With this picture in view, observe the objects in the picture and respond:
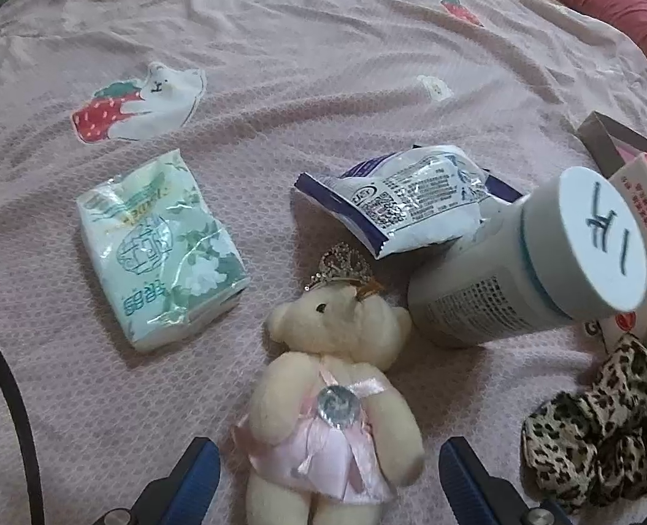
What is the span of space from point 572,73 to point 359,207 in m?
0.44

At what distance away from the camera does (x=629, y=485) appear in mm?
112

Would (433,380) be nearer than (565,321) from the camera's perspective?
No

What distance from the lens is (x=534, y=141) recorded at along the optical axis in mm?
266

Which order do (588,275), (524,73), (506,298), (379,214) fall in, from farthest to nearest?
(524,73) → (379,214) → (506,298) → (588,275)

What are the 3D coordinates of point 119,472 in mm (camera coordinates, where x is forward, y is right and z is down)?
(115, -83, 78)

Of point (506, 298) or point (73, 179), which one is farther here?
point (73, 179)

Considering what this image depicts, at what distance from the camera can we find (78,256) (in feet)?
0.50

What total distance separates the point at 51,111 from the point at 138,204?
0.15 metres

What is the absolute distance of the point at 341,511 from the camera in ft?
0.34

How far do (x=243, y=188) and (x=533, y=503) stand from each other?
0.21 m

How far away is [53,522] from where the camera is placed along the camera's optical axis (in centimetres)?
9.7

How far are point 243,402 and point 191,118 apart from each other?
16.4 cm

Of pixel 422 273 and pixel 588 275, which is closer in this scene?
pixel 588 275

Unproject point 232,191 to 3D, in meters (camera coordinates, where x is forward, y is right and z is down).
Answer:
(0.182, -0.045, -0.037)

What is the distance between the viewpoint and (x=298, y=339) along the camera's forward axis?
139 mm

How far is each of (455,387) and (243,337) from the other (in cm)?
9.7

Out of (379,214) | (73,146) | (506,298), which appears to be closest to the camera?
(506,298)

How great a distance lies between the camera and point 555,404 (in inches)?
5.96

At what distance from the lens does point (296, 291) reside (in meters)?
0.17

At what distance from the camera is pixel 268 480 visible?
10.5 centimetres

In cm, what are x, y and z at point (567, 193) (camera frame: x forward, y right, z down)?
(9.3, 7.0, -2.4)

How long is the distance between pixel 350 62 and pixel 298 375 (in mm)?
243
